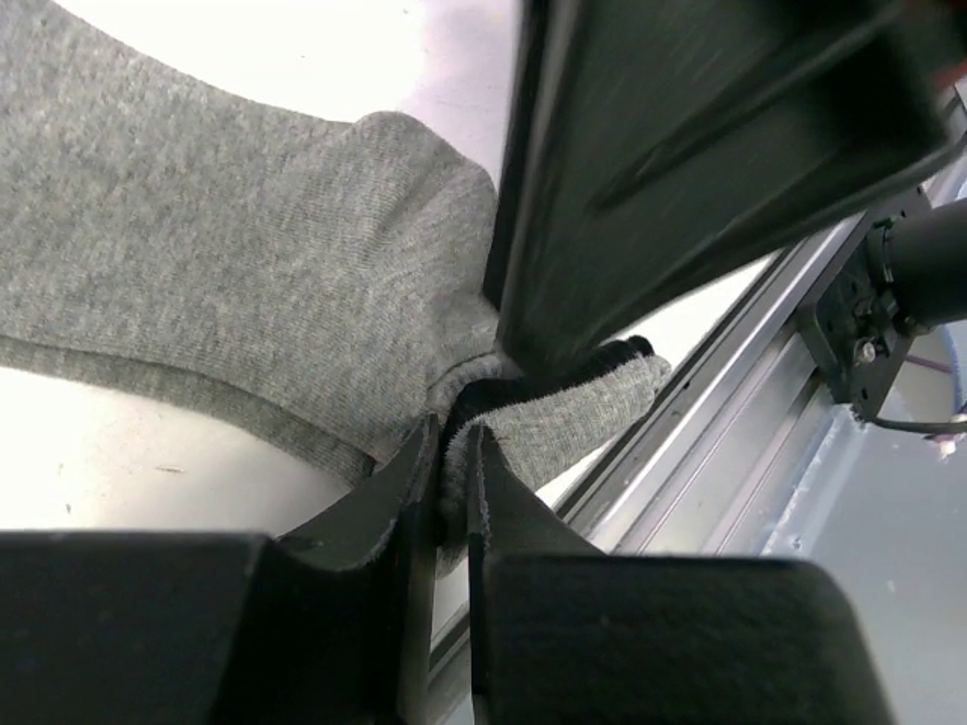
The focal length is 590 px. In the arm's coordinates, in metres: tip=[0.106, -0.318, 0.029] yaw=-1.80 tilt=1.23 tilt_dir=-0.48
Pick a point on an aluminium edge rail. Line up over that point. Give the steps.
Aluminium edge rail: at (710, 408)
Spot straight below the gripper: (418, 444)
Gap right in the picture ≈ 0.131 m
Gap up in the picture ≈ 0.025 m
Picture right, in the arm's axes = (cos(yaw), sin(yaw)) = (cos(-1.80), sin(-1.80)) = (-0.227, -0.974)
Picture up, in the arm's axes = (-sin(yaw), cos(yaw)) = (0.974, -0.227)
Move = gap right × picture right + gap up × picture up = 0.131 × (-0.227, -0.974) + 0.025 × (0.974, -0.227) = (-0.005, -0.133) m
New position = tip + move = (0.106, -0.318) + (-0.005, -0.133) = (0.101, -0.451) m
Distance to move = √((-0.005)² + (-0.133)²) = 0.133 m
Lined up to begin with (within 0.02 m)? 0.133 ≥ 0.02, so no
